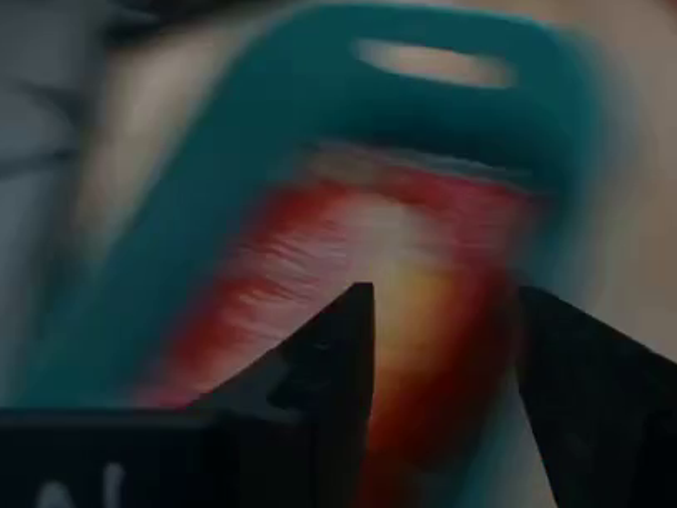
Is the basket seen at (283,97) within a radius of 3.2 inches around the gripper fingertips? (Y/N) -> N
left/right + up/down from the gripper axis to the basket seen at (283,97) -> 2.7 inches left, 0.8 inches up
